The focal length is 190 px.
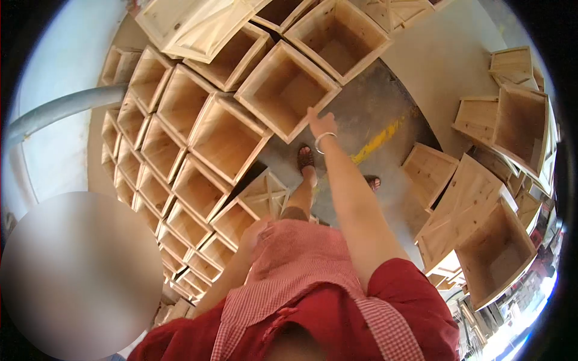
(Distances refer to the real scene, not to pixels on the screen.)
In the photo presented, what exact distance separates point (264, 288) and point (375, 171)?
3.119 ft

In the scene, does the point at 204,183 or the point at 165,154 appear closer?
the point at 165,154

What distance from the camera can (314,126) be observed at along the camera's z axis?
1.630ft

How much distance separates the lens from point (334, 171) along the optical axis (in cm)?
38.1

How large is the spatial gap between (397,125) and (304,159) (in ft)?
1.95

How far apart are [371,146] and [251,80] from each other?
0.74m

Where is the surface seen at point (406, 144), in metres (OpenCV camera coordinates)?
(0.713, -0.232, 0.905)

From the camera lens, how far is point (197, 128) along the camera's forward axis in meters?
0.62

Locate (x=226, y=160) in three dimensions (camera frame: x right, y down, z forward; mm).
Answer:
(-254, -101, 763)

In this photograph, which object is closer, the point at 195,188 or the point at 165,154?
the point at 165,154

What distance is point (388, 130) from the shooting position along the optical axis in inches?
35.57

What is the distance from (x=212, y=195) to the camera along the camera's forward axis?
2.972 feet

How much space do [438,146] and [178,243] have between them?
1679 mm

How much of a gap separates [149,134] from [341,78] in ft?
2.81

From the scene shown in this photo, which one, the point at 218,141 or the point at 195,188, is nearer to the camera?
the point at 218,141

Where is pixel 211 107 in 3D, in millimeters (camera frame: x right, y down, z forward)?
(-267, -274, 586)

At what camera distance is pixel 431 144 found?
2.549ft

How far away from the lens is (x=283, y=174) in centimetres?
111.6

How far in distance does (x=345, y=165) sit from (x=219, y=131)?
2.020 ft

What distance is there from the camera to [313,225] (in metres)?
0.62

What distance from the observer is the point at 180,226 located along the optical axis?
981 mm
